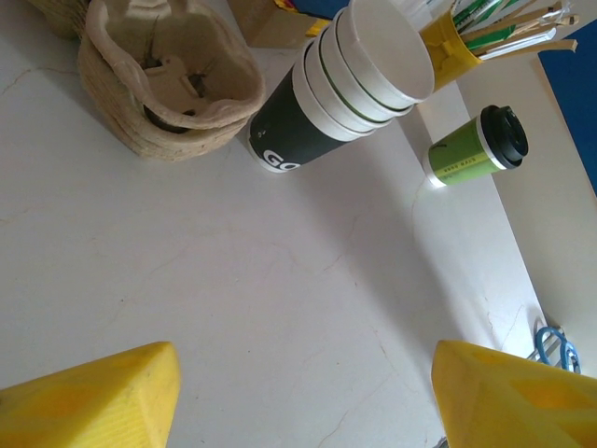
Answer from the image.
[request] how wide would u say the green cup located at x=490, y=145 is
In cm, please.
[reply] I'd put it at 7.2 centimetres.
